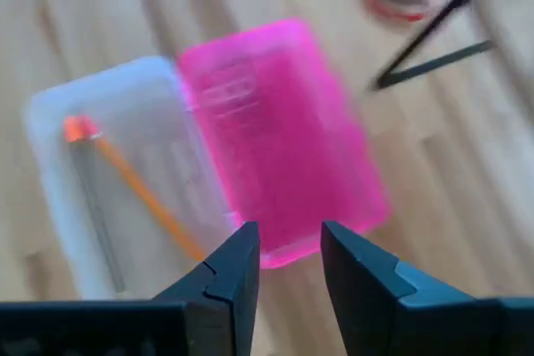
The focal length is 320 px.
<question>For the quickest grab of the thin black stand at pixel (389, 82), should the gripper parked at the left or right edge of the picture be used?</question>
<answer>Right.</answer>
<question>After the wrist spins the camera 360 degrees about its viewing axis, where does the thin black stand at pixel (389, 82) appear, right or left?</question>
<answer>Right.</answer>
